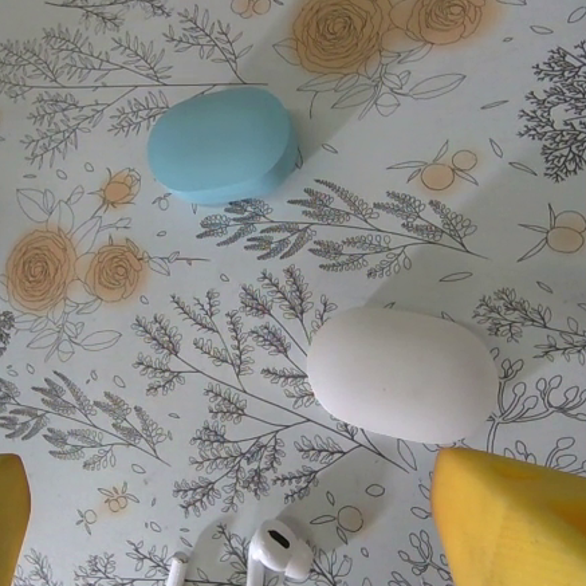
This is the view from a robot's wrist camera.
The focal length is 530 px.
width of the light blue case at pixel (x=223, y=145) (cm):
5.9
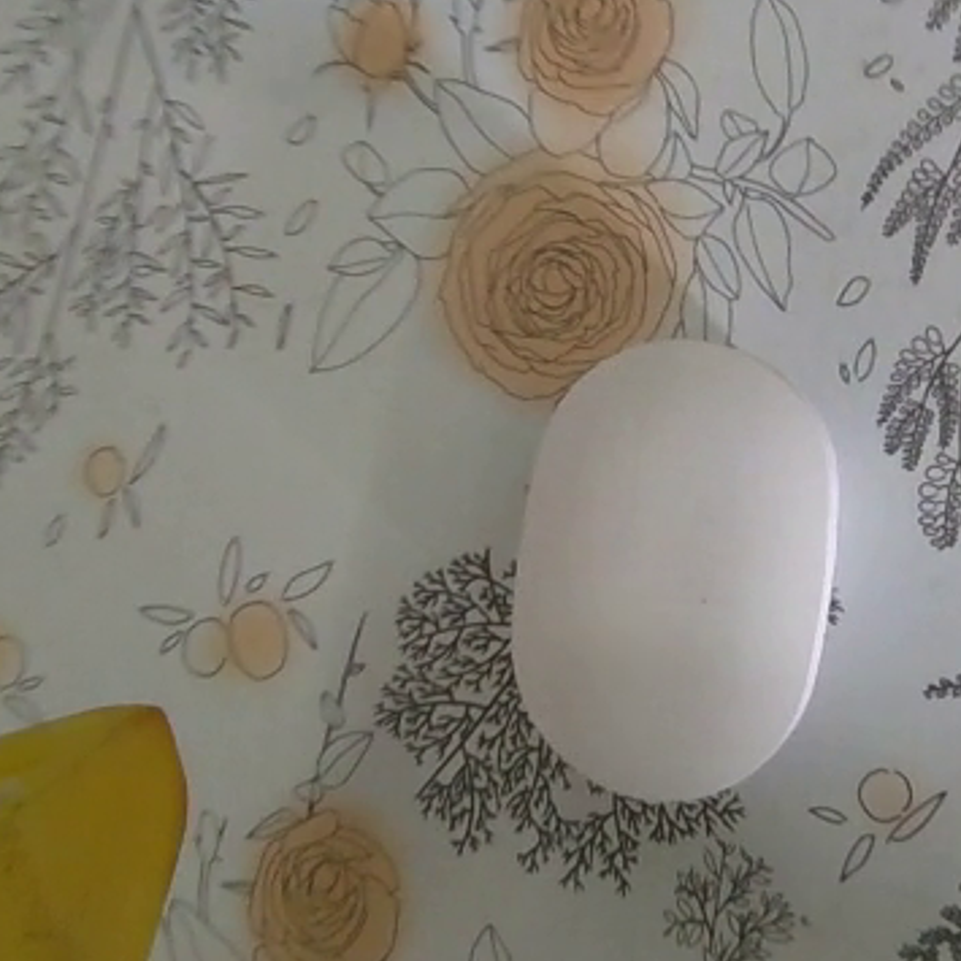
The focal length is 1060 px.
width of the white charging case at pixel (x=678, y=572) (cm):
4.0
